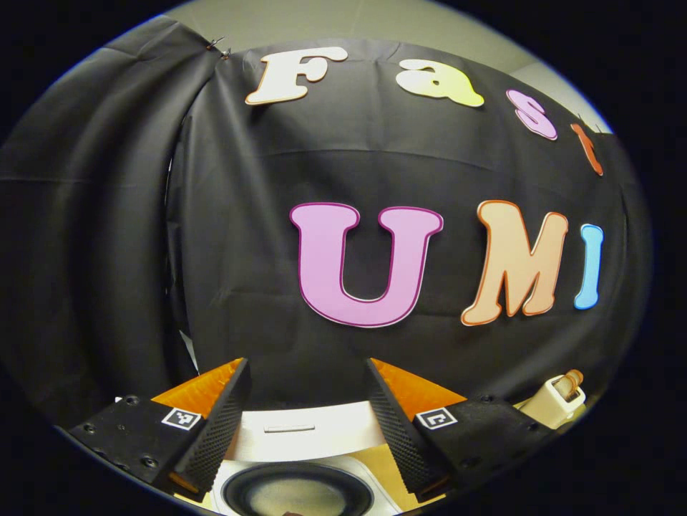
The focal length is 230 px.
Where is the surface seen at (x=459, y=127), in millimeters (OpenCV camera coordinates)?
(296, -353, 415)

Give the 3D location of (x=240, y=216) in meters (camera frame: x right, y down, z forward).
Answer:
(-0.228, -0.107, 0.467)

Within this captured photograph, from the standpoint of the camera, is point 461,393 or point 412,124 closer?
point 412,124

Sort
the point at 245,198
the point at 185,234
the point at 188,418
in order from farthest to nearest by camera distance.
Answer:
the point at 245,198
the point at 185,234
the point at 188,418

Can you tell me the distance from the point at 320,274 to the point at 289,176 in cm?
25.7

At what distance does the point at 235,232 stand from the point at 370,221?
0.296 meters

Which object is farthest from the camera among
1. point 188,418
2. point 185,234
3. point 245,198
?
point 245,198

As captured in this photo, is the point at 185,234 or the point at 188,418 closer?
the point at 188,418

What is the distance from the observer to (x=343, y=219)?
47.2 centimetres

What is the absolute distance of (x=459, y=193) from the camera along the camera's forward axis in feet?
1.424

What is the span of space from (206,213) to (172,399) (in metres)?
0.465

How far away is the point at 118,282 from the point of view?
27.1 cm

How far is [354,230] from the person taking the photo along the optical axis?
1.556 ft

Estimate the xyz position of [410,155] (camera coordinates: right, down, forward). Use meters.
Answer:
(0.152, -0.247, 0.436)

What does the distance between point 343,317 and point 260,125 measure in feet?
1.862

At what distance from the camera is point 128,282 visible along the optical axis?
29.2cm

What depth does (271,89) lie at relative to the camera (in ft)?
1.439

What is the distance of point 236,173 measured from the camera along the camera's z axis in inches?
18.04

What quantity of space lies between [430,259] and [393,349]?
0.826 ft

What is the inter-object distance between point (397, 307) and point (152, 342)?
0.548m

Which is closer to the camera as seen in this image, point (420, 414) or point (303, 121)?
point (420, 414)

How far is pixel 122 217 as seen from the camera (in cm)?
27.7

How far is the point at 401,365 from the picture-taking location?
50.2 centimetres
